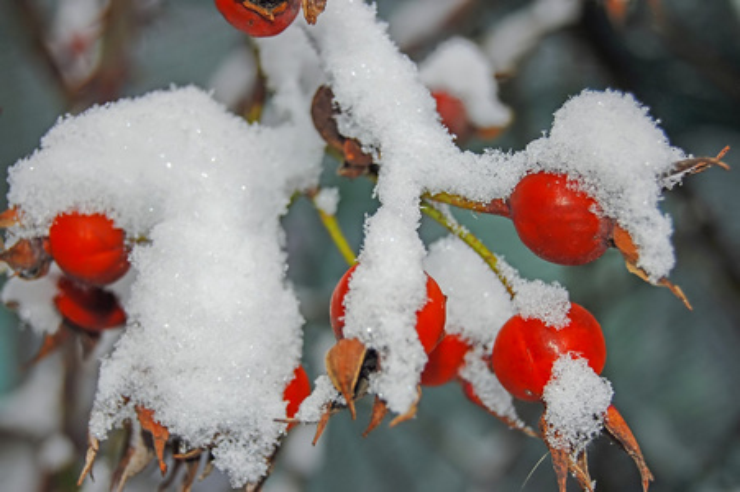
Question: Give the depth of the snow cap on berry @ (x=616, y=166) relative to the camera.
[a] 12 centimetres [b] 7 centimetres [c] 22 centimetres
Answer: a

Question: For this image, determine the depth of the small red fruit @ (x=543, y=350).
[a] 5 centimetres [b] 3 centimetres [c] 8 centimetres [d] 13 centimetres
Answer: d

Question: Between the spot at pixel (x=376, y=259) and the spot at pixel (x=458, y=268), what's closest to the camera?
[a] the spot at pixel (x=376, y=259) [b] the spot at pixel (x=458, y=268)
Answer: a

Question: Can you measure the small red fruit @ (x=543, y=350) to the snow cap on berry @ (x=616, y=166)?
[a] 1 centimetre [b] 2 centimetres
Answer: b

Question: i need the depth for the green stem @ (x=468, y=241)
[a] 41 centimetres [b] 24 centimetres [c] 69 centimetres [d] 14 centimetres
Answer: d

